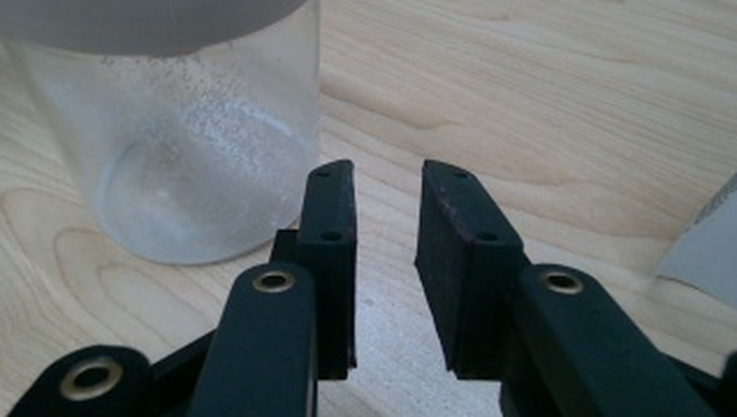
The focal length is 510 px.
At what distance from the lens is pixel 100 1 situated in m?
0.085

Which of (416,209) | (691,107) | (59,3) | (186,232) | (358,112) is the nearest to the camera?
(59,3)

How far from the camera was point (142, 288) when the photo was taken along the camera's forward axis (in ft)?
0.480

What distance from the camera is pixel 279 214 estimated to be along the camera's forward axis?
0.154 m

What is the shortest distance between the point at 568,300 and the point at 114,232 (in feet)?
0.427

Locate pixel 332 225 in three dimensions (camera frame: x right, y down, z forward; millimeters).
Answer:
(-6, 3, 79)

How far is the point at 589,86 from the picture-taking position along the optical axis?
0.758ft

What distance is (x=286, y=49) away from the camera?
11.4 centimetres

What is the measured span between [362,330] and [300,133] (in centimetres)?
5.8

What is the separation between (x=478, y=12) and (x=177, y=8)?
0.700 ft

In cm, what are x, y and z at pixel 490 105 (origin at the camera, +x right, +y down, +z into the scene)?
(5.2, -4.4, 21.6)

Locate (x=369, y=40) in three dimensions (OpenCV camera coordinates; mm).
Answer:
(0, -82, 243)

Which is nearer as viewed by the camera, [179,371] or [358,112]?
[179,371]

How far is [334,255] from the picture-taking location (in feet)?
0.246

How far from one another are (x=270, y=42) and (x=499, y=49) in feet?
0.544

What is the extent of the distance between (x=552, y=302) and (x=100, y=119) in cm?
9.8

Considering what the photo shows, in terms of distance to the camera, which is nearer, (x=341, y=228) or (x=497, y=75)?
(x=341, y=228)

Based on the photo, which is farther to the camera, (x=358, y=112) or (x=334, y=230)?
(x=358, y=112)

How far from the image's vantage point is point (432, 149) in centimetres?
19.6

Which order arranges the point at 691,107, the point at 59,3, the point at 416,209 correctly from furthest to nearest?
the point at 691,107
the point at 416,209
the point at 59,3

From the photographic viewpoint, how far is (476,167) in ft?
0.625

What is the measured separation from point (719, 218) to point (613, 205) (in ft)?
0.138

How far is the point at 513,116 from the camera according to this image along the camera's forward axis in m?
0.212
